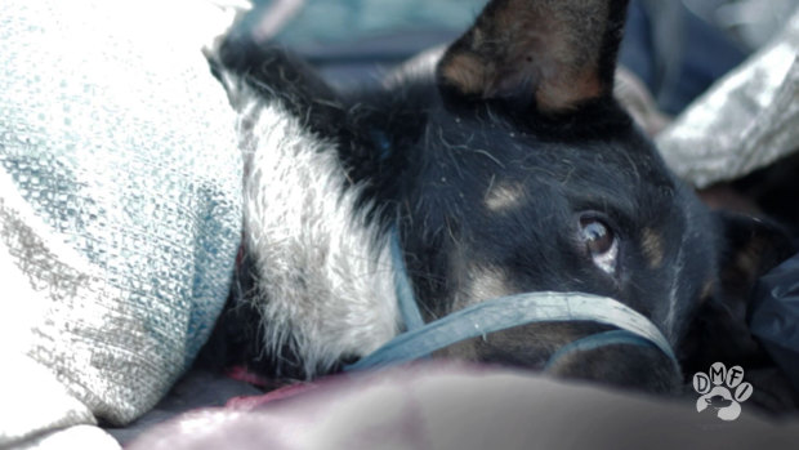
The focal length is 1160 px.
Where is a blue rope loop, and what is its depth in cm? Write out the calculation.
Location: (514, 317)
Opposite edges: (344, 369), (648, 320)
Span in pixels = √((648 − 344)² + (369 − 320)²) = 308 px
Real span ≈ 13.0 cm
Distance from the camera = focal length × real span / span in pixels = 1160 × 13.0 / 308 = 49.0 cm
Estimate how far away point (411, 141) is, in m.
0.563
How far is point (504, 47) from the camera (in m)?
0.543
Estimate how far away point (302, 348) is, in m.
0.535
